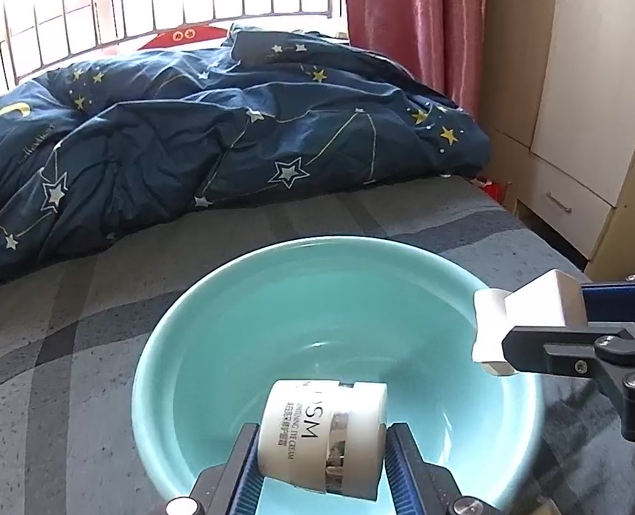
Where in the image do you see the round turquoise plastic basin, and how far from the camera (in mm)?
[179,379], 257 mm

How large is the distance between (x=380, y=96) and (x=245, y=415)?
510 mm

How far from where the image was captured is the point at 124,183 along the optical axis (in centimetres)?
50.4

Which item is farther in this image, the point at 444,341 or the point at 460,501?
the point at 444,341

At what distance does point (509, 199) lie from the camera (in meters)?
1.244

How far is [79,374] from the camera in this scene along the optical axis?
334 millimetres

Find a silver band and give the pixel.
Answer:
[337, 455]

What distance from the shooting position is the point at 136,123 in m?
0.492

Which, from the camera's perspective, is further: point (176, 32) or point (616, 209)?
point (176, 32)

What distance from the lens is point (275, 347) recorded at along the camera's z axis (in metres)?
0.337

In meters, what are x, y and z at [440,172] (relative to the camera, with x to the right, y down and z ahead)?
(0.210, -0.153, 0.636)

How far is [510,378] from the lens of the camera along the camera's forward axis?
22.8cm

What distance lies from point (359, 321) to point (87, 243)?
408 mm

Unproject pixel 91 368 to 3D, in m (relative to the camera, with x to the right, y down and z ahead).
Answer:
(-0.237, 0.104, 0.341)

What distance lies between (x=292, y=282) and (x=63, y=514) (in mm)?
291

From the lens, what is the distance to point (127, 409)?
0.995ft

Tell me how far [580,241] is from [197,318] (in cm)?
111.9

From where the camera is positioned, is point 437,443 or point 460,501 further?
point 437,443

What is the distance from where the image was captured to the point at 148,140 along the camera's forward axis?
19.77 inches
